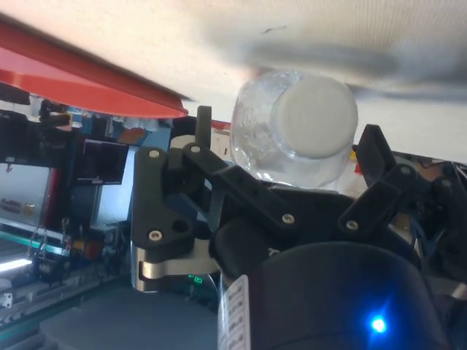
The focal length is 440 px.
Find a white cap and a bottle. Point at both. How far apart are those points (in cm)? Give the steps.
White cap: at (315, 113), depth ~ 16.8 cm
Bottle: at (295, 118), depth ~ 17.0 cm
Gap in the image plane ~ 0.7 cm
Depth gap = 17.0 - 16.8 = 0.2 cm
Straight-line distance = sqrt(gap in the image plane**2 + depth gap**2) = sqrt(0.7**2 + 0.2**2) = 0.7 cm
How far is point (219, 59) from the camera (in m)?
0.241
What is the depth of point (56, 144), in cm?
230.8
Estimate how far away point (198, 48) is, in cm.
22.4
